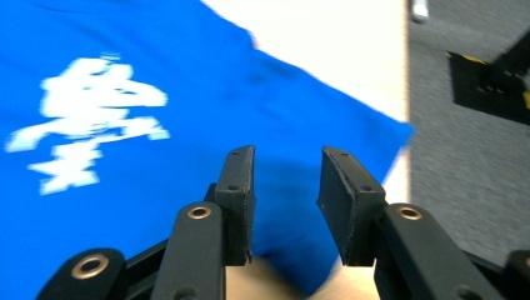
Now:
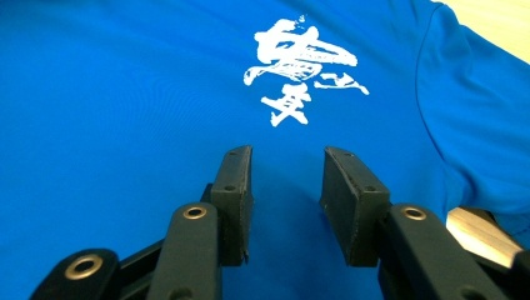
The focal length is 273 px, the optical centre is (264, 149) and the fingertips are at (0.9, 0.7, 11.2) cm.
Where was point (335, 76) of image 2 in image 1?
[136, 122]
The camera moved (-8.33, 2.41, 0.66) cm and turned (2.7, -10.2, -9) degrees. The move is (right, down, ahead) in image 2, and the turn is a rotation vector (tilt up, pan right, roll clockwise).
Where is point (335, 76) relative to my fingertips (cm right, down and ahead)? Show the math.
Match in image 1: (136, 122)
Lens distortion: small
Without the rotation = (136, 122) rotated by (-2.7, 10.2, 9) degrees = (196, 121)
Disparity in x = 196 - 335 = -139 px
Pixels from centre = 196 - 264 = -68 px
Depth = (focal length * move right - pixels from centre * move ahead) / disparity = (273 * (-8.33) - (-68) * 0.66) / (-139) = (-2274.09 - (-44.88)) / (-139) = -2229.21 / (-139) = 16.0 cm
Right of the camera = (x - centre x) * depth / focal length = (335 - 264) * 16.0 / 273 = 4.2 cm
Down from the camera = (y - centre y) * depth / focal length = (76 - 149) * 16.0 / 273 = -4.3 cm
Offset = (right, down, depth) - fingertips = (4.2, -4.3, 16.0) - (0.9, 0.7, 11.2) = (3.3, -5.0, 4.8) cm
Between the fingers? no
